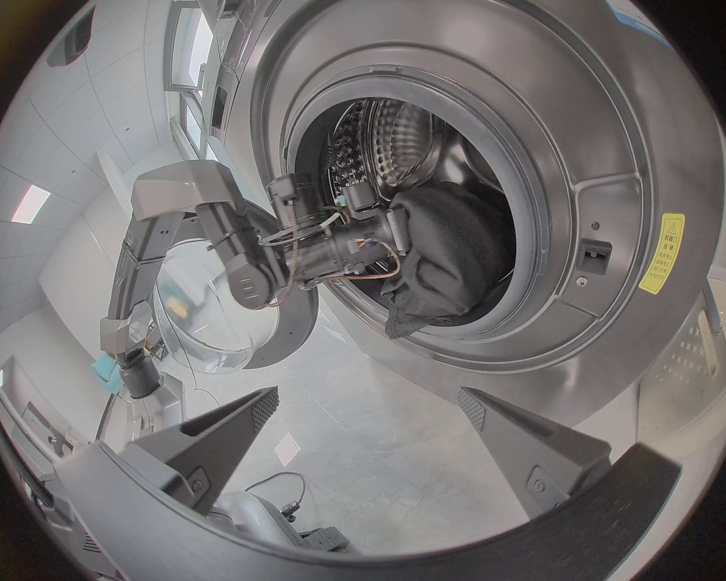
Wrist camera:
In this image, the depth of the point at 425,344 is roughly 0.31 meters.
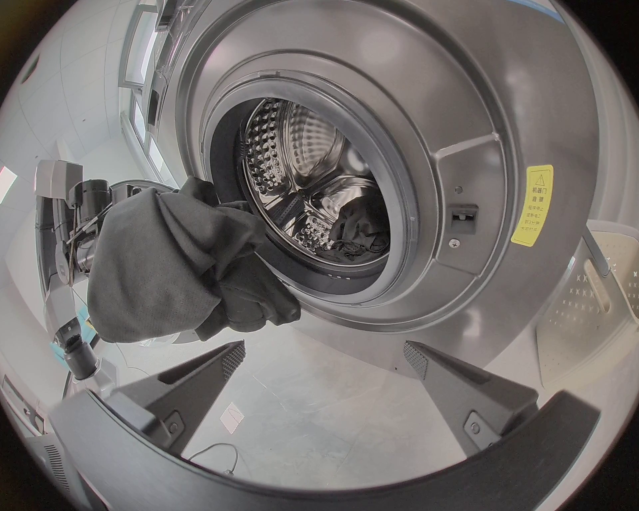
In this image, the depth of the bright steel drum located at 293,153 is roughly 0.47 meters.
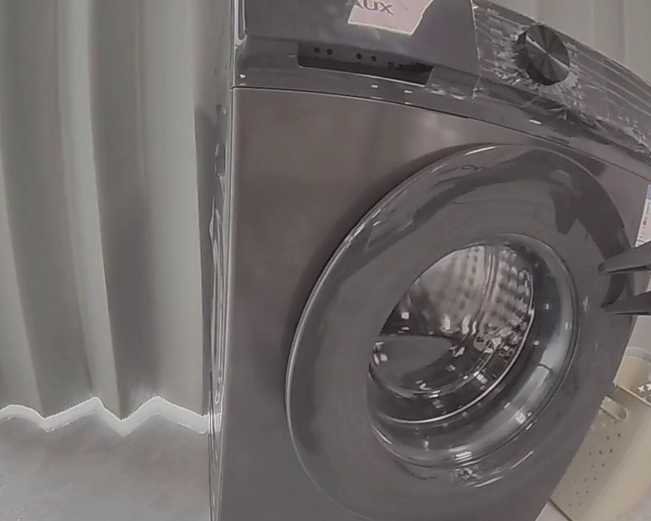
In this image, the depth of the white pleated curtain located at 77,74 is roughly 0.67 meters.
